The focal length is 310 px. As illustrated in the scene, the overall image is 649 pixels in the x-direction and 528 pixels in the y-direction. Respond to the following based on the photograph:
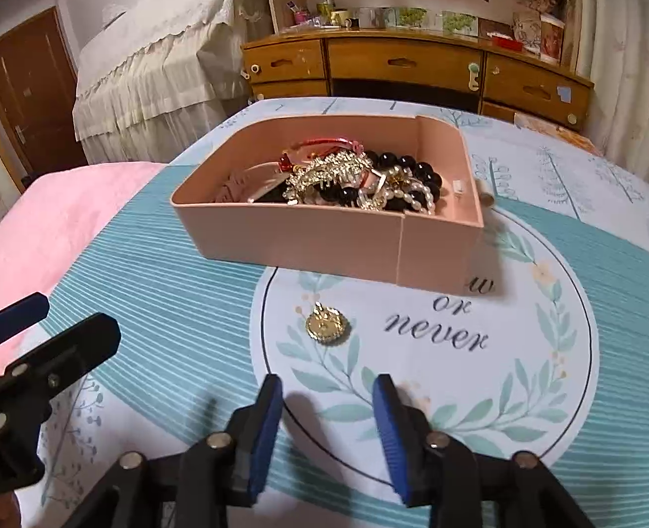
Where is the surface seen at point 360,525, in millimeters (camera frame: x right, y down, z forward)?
(14, 100, 84)

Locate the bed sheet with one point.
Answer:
[623,358]

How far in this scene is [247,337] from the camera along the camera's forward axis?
15.0 centimetres

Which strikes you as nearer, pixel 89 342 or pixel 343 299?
pixel 89 342

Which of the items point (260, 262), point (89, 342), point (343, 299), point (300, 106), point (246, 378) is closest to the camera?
point (89, 342)

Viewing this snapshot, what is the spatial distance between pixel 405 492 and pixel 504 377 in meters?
0.09

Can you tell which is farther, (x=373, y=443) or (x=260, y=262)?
(x=260, y=262)

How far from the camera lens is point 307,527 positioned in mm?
85

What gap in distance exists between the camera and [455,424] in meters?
0.11

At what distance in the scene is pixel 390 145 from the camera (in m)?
0.23

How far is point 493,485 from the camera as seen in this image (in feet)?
0.18

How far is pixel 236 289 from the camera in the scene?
0.17 meters

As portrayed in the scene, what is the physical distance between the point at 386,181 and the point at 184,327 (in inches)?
6.01

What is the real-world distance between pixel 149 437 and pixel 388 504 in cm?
11.8

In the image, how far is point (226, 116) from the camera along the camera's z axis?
1119 millimetres

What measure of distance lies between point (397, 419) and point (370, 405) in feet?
0.12

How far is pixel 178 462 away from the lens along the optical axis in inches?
2.54

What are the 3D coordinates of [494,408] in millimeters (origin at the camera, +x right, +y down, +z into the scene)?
(77, 62, 108)
